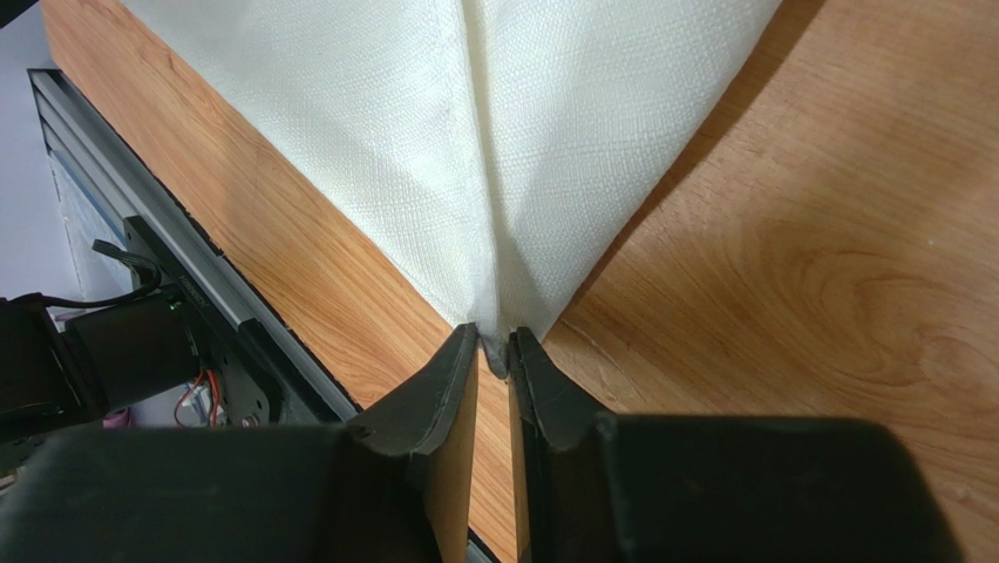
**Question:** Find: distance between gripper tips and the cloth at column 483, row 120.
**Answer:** That's about 6.1cm.

